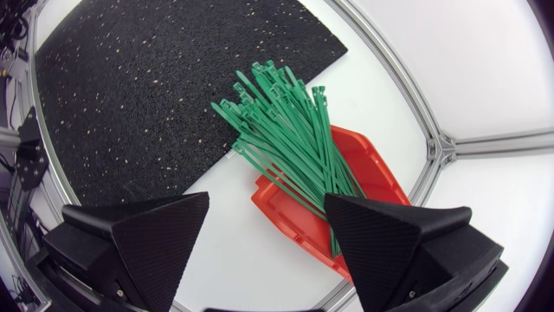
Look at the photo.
What's the camera's distance to the red box at (380, 177) in millimetres?
I'd say 229 millimetres.

Is the distance from the camera to the spot at pixel (378, 177) smaller than the distance from the camera to the spot at pixel (233, 181)?
Yes.

How do the spot at pixel (399, 120) and the spot at pixel (292, 171) compare, which is closer to the camera?
The closer one is the spot at pixel (292, 171).

